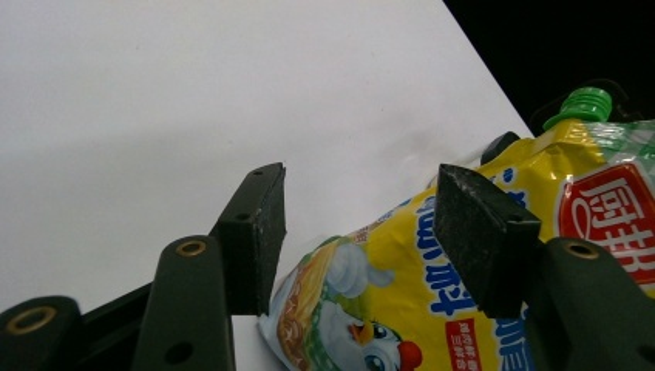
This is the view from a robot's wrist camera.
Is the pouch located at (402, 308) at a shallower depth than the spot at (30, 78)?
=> yep
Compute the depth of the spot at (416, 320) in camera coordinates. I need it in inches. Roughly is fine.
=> 5
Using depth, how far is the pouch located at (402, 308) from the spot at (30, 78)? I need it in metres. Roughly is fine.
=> 0.24
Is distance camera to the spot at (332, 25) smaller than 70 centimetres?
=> yep
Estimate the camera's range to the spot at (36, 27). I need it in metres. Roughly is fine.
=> 0.20
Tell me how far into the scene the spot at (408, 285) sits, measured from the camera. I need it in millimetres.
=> 145
